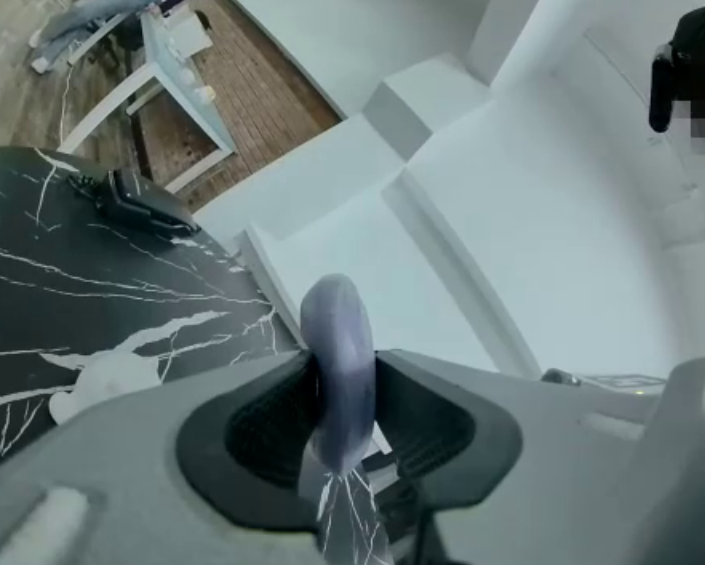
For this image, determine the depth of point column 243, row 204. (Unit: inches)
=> 40.5 in
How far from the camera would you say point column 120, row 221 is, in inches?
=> 8.2 in
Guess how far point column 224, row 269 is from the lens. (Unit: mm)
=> 460 mm
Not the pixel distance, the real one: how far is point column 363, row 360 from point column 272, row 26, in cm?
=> 222.1 cm
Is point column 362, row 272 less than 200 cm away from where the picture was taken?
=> yes
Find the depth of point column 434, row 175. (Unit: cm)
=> 106.8 cm
